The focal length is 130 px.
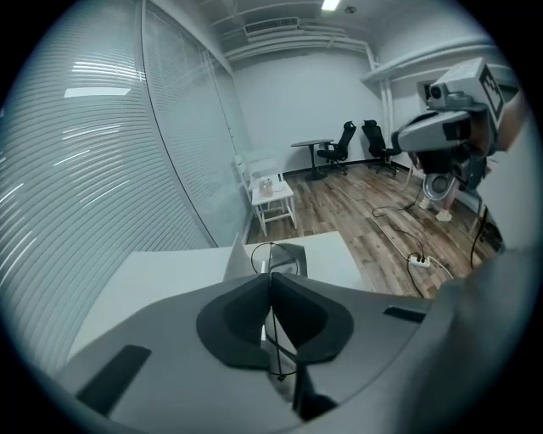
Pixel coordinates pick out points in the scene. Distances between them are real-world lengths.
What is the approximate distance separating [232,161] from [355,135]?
2.84 m

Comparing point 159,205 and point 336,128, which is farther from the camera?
point 336,128

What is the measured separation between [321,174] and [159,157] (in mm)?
2692

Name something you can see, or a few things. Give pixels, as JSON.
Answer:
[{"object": "glasses", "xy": [265, 257]}, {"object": "case", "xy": [294, 255]}]

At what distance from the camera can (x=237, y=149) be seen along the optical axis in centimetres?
160.5

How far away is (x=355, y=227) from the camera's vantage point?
114.9cm

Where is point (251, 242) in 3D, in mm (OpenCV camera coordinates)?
(-214, 301, 1361)

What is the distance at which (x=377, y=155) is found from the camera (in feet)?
6.86

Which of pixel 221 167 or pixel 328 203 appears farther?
pixel 328 203

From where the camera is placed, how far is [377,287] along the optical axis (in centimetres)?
64.0

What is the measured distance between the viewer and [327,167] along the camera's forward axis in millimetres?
2786

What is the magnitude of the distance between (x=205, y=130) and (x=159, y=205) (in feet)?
2.56

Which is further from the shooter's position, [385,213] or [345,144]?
[345,144]

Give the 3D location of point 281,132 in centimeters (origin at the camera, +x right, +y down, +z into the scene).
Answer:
(20.8, -170.7, 238.5)

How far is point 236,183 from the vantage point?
55.32 inches

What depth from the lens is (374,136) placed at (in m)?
1.95

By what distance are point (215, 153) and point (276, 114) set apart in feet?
6.55

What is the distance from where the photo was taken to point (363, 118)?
6.918 ft
